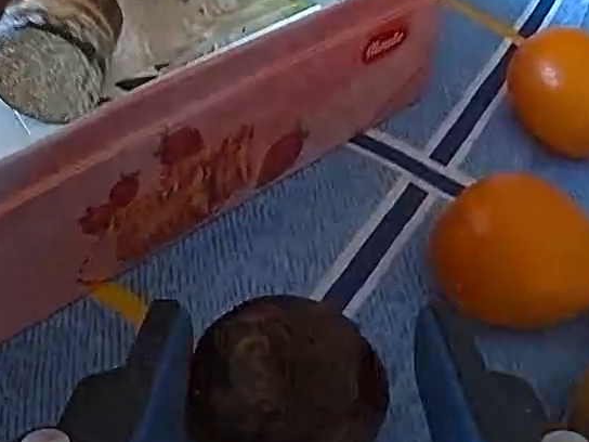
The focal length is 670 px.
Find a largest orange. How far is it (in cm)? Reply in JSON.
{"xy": [515, 252], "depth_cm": 13.2}
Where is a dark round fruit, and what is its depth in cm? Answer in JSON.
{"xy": [287, 385], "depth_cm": 10.1}
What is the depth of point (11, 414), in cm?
12.1
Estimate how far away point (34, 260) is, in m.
0.13
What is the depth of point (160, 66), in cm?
19.8
